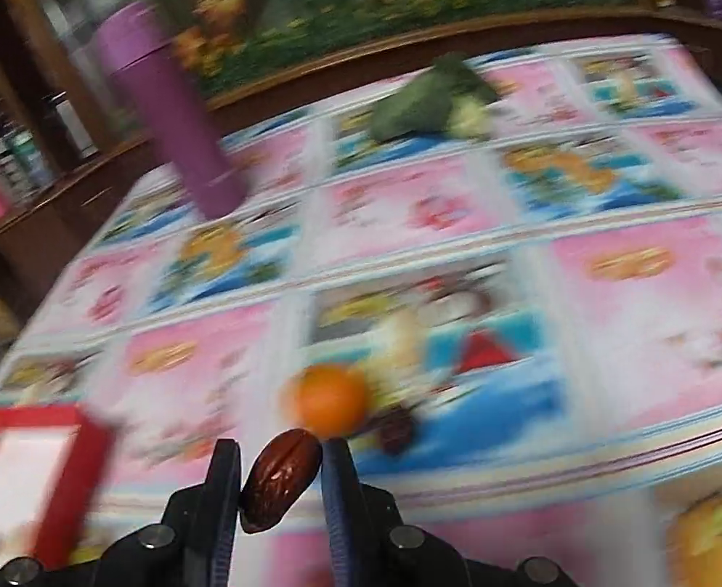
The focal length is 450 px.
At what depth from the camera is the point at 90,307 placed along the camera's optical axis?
0.361 metres

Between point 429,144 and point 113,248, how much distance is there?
0.353 meters

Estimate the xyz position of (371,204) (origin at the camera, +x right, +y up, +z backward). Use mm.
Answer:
(9, 69, -344)

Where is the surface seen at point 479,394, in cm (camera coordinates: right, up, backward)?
(5.2, -4.2, -18.6)

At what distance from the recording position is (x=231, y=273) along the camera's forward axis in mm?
327

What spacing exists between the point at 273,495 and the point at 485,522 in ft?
0.272

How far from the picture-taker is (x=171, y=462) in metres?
0.200

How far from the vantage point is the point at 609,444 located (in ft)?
0.488

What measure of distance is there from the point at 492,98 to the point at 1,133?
5.998 ft

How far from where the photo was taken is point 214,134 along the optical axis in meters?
0.389

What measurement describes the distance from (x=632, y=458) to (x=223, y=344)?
22.8 cm

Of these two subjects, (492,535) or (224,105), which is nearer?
(492,535)

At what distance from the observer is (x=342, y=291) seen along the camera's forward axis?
0.268 metres

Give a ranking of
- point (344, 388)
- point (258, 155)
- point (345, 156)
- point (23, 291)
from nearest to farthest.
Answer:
point (344, 388), point (345, 156), point (258, 155), point (23, 291)

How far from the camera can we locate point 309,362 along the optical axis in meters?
0.231

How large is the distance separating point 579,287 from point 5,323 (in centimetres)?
230.5

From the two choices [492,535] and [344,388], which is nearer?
[492,535]

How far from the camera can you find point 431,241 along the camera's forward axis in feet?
0.922

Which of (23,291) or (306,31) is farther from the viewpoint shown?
(23,291)

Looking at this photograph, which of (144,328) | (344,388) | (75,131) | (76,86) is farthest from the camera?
(75,131)

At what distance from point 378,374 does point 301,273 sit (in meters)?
0.110

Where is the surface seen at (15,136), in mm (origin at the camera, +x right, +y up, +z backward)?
(-1290, 666, -1280)

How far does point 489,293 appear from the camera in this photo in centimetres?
23.1
